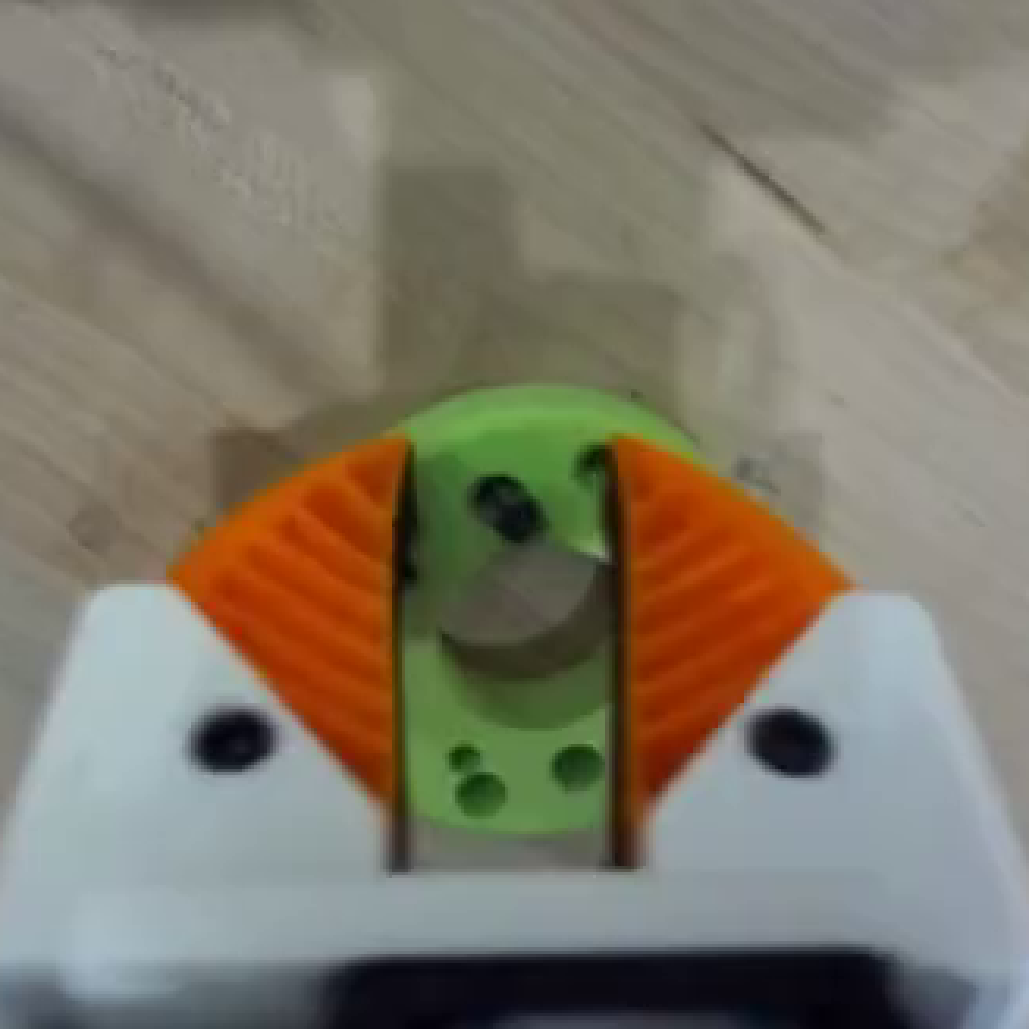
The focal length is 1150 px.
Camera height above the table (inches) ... 8.2
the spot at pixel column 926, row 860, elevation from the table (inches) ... 5.4
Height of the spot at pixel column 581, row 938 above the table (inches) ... 5.5
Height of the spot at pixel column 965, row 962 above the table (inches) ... 5.7
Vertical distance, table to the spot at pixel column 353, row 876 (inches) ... 5.2
